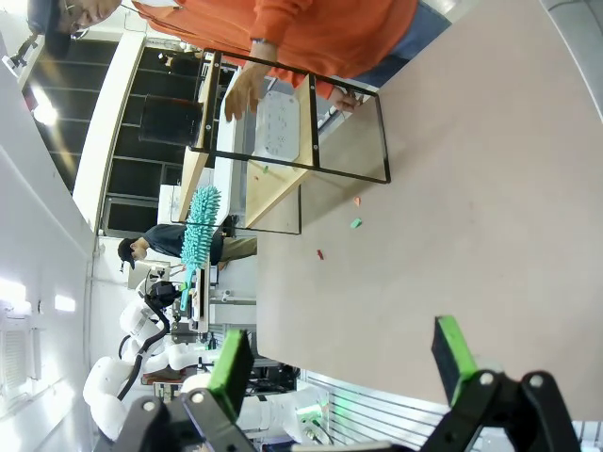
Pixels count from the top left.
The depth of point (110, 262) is 485.7 centimetres.
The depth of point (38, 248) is 265.6 centimetres.
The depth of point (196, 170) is 59.3 centimetres.
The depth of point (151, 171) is 522.3 centimetres.
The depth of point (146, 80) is 507.4 centimetres.
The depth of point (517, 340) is 34.4 centimetres.
